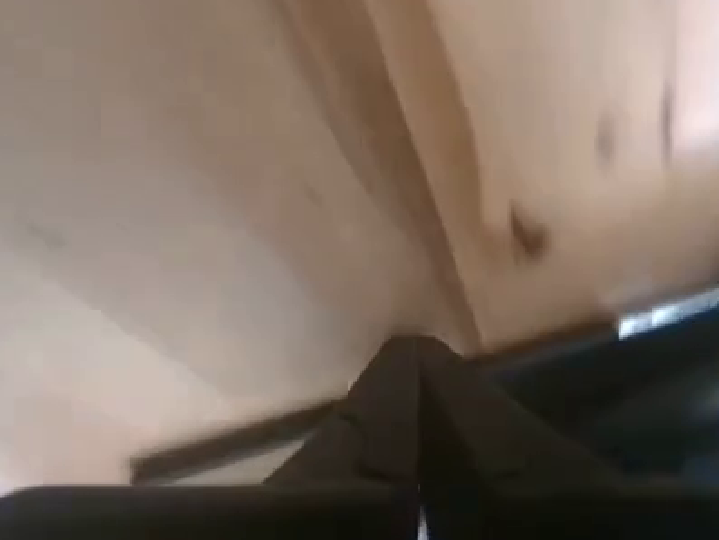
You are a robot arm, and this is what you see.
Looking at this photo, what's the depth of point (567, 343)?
Roughly 0.13m
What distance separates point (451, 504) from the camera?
Roughly 0.08m
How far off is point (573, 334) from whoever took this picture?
Roughly 0.13m
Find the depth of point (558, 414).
Roughly 0.12m
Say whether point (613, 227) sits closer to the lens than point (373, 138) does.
No
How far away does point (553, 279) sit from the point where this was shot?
Roughly 0.12m
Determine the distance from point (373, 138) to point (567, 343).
Roughly 0.08m
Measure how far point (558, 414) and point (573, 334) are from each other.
Roughly 0.02m
